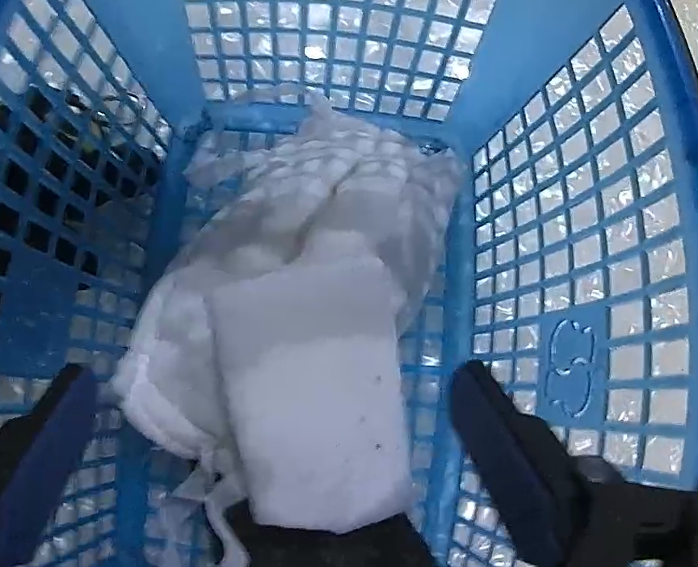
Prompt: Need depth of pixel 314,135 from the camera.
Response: Maybe 20.7 centimeters.

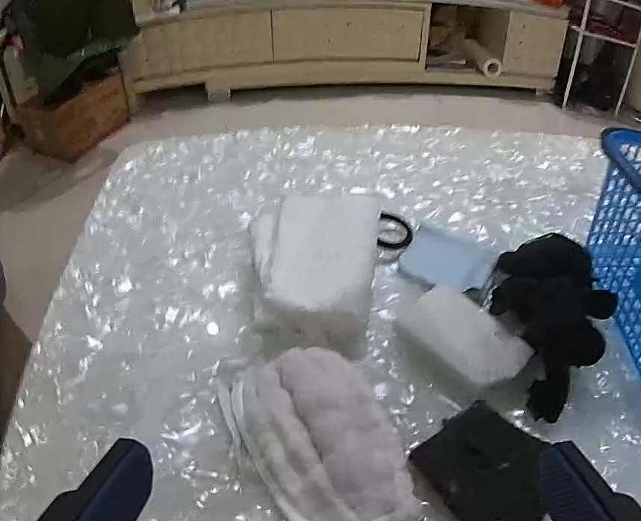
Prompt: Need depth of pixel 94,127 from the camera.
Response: Maybe 138.7 centimeters.

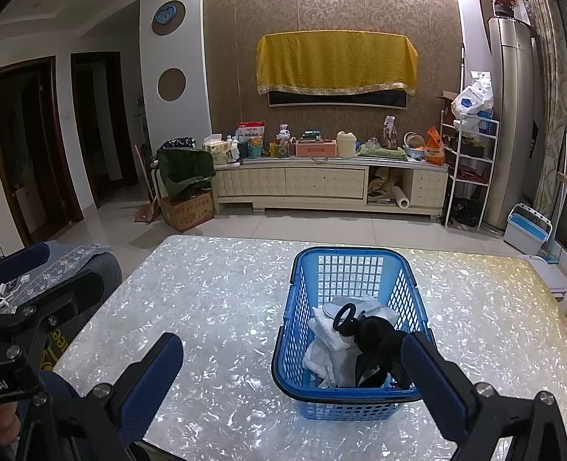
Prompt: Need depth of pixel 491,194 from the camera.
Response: Maybe 143.3 centimeters.

